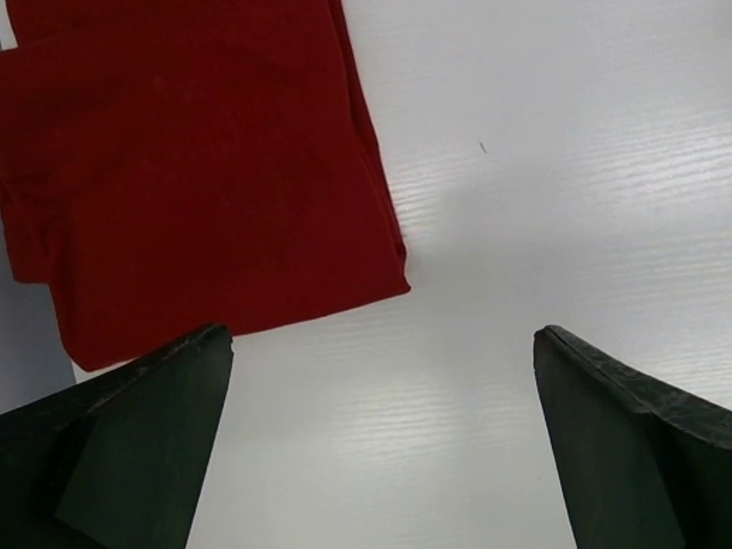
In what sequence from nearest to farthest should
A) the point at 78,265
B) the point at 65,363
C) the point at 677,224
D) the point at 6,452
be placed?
the point at 6,452 → the point at 677,224 → the point at 78,265 → the point at 65,363

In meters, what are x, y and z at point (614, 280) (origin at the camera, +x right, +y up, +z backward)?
(0.144, -0.004, -0.309)

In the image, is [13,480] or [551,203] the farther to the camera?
[551,203]

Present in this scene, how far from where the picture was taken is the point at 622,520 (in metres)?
0.09

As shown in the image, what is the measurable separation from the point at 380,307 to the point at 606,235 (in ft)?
0.45

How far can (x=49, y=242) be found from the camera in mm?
331

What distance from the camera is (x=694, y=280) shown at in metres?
0.30

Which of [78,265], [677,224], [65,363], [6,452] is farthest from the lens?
[65,363]

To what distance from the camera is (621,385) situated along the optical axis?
9.5 centimetres

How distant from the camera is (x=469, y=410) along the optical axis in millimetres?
329

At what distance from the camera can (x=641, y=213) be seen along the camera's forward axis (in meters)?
0.30

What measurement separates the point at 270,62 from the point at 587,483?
0.861 ft

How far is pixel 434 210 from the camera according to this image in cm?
32.1

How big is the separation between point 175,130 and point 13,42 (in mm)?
140

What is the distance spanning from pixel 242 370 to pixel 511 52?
0.25 m

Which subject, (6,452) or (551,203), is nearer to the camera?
(6,452)

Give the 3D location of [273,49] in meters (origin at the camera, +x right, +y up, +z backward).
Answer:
(-0.049, 0.119, -0.295)

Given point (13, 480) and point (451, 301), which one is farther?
point (451, 301)

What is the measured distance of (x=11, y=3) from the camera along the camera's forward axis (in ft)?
1.09

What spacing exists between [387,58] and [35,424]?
0.28 m

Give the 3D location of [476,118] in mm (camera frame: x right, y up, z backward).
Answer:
(64, 89, -312)

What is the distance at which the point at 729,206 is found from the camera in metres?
0.29

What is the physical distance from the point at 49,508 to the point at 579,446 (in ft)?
0.31
